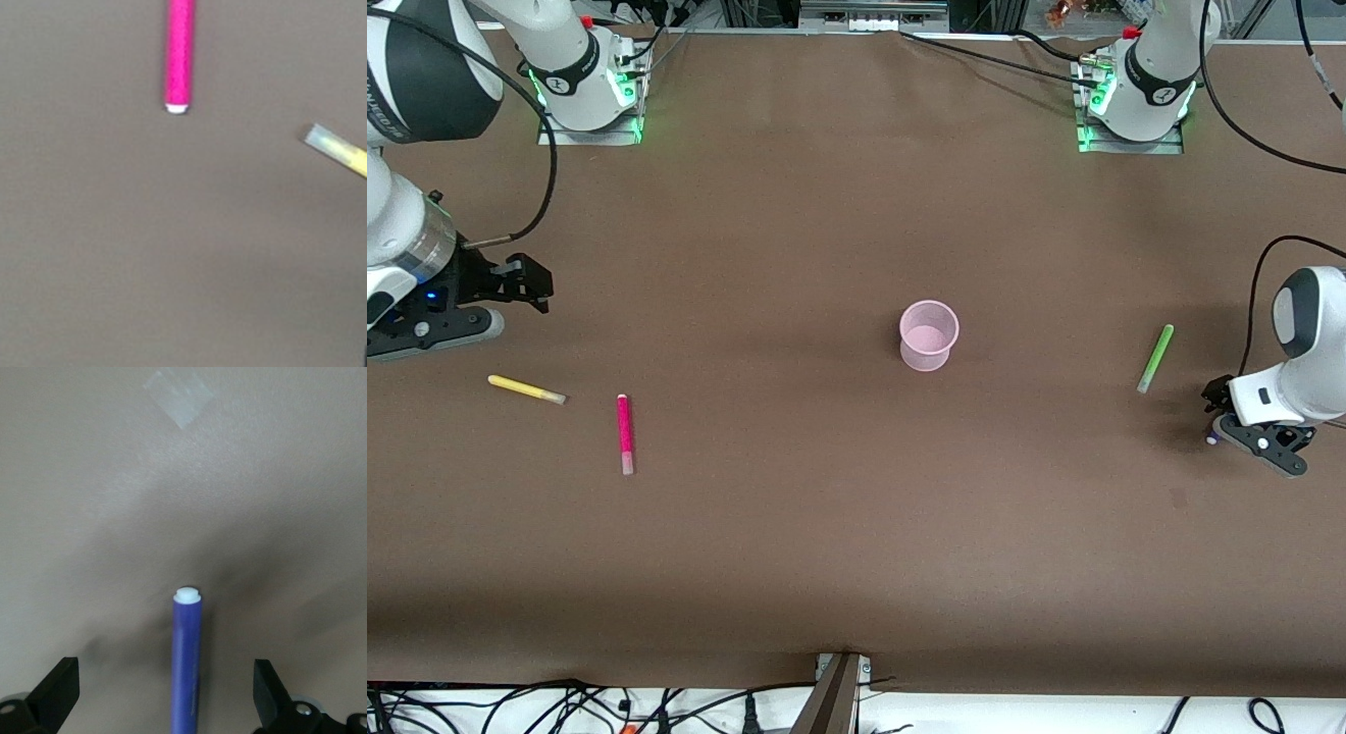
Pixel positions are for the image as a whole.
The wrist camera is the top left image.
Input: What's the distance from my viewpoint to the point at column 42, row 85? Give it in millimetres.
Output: 475 mm.
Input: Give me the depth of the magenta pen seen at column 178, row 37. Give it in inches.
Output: I'd estimate 18 in.
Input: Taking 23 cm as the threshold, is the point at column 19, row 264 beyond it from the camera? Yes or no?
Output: yes
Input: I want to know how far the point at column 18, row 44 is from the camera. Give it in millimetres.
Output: That's 468 mm.
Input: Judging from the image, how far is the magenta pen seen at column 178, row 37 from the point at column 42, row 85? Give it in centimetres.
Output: About 10 cm.
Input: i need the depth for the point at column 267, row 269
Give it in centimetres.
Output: 51 cm, roughly.
